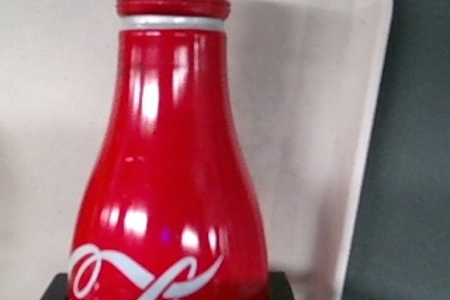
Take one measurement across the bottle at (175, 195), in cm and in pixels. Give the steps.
True span ≈ 4.1 cm
Edges: (85, 195), (253, 195)
Span in the image = 253 - 85 = 168 px
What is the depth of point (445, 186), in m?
0.179
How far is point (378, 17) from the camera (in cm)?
17.8
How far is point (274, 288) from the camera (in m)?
0.137
